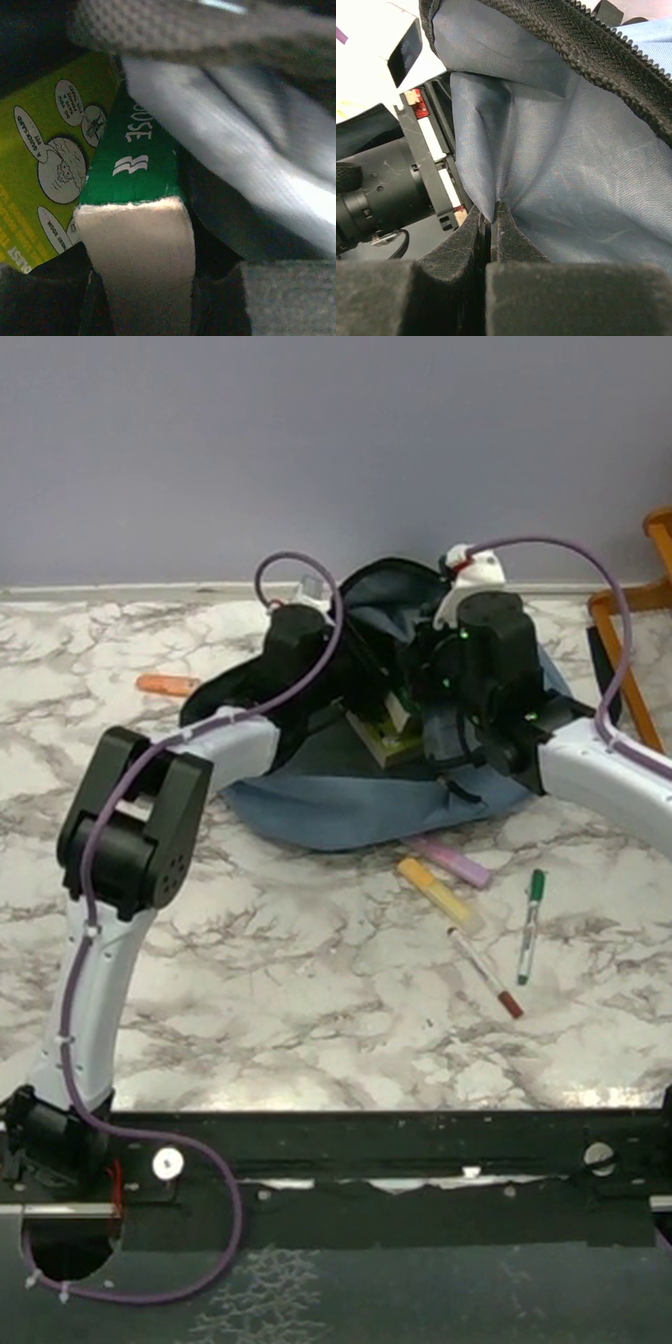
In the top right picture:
Judging by depth only, is pixel (498,136) nearer to the viewer than pixel (477,240)?
no
Is pixel (471,29) further back in the scene than the dark zipper located at (661,119)?
yes
Along the viewing direction, how far away is pixel (502,107)? Give it in inches. Tell me briefly.
I'd say 6.8 inches.
From pixel (498,136), how far is the dark zipper located at (661,119)? Give it in inches. Tell me briefly.
roughly 3.3 inches
Give an estimate of the distance between pixel (502,107) and pixel (418,243). Give it in inches. Tell me briefly.
The distance is about 7.7 inches.
